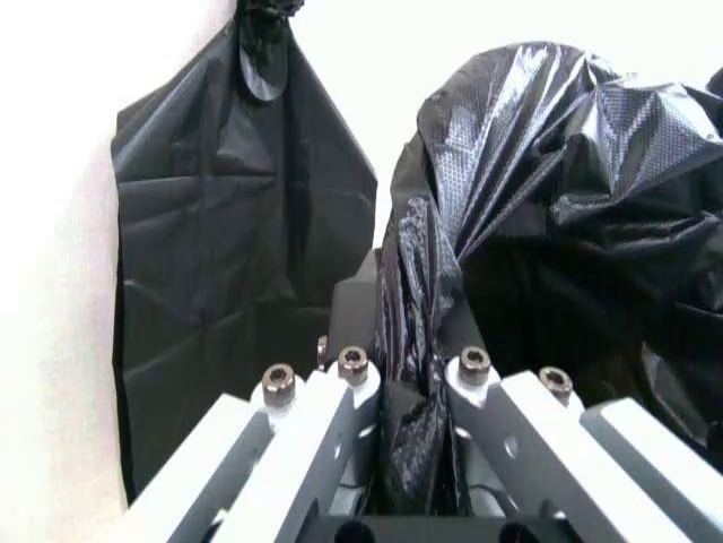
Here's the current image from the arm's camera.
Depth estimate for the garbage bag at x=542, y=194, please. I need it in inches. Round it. 5 in
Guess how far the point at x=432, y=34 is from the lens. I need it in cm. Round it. 54 cm
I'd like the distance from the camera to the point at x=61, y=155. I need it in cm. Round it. 29 cm
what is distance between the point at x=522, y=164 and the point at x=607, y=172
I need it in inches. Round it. 1 in
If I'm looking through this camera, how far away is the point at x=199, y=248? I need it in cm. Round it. 35 cm
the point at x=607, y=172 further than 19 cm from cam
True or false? False
